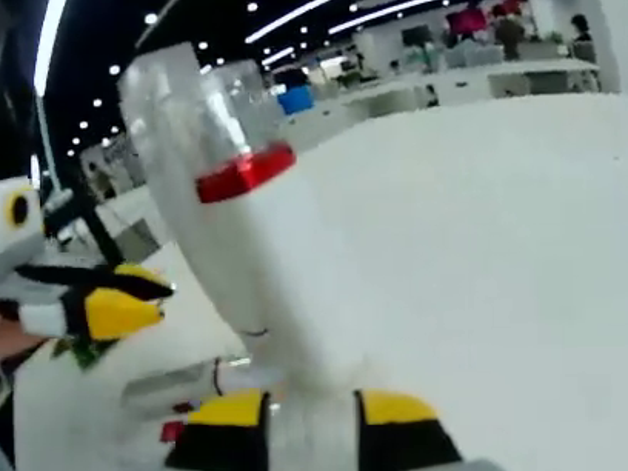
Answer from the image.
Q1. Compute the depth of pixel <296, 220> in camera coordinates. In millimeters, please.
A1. 129 millimeters

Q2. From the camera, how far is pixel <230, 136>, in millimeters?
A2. 112 millimeters

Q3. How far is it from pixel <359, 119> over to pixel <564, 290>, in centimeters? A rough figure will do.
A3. 264 centimeters

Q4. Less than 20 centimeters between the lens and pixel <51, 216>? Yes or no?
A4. no

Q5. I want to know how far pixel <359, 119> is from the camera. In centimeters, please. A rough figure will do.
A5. 258 centimeters

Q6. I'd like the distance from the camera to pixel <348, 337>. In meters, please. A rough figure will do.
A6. 0.15 meters

